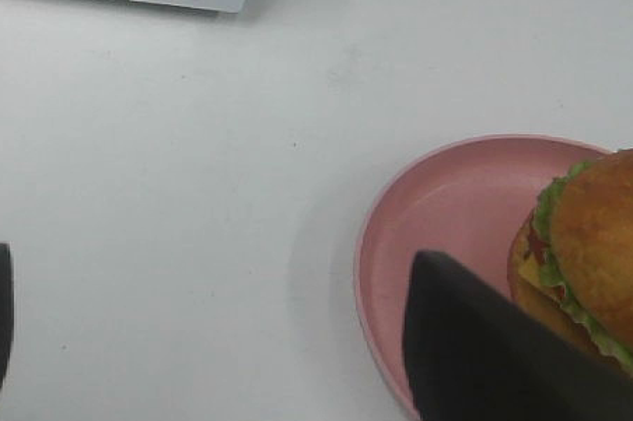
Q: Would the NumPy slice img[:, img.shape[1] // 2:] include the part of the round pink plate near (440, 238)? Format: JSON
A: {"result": "yes"}
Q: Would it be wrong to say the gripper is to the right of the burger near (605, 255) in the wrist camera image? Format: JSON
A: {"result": "yes"}
